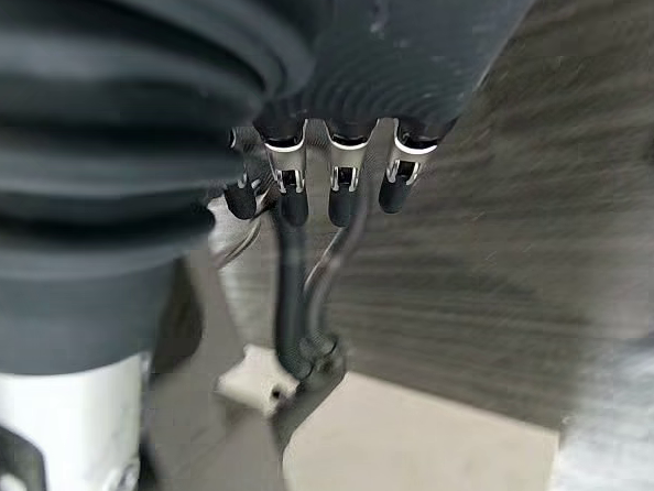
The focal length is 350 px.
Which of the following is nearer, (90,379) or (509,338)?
(90,379)

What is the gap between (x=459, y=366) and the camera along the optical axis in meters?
0.821

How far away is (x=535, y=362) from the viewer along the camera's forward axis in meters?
0.715

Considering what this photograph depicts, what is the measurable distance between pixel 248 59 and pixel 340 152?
10.3cm

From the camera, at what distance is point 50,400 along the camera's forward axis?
2.38 inches

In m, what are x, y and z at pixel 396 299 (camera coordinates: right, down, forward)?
(0.172, 0.138, 0.867)

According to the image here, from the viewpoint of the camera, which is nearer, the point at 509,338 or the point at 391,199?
the point at 391,199

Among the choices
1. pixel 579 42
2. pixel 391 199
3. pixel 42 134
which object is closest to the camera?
pixel 42 134

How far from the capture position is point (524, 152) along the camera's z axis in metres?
0.604

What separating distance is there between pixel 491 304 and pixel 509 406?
25.4cm

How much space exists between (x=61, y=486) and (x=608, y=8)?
2.290 ft

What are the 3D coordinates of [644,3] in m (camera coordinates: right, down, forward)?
(0.400, -0.305, 0.465)

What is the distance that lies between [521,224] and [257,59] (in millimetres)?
680

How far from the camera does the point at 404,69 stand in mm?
87

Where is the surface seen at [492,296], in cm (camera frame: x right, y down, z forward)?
(33.4, 10.6, 72.0)

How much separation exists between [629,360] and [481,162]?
0.426 metres

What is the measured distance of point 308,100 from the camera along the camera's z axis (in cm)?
9.4

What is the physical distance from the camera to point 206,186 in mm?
69

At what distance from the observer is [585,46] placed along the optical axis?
0.516 meters

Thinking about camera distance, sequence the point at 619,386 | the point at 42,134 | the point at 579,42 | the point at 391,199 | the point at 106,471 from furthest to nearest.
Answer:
the point at 619,386, the point at 579,42, the point at 391,199, the point at 106,471, the point at 42,134

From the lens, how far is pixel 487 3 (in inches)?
2.97

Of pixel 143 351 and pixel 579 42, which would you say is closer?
pixel 143 351

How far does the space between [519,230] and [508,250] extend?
0.043m
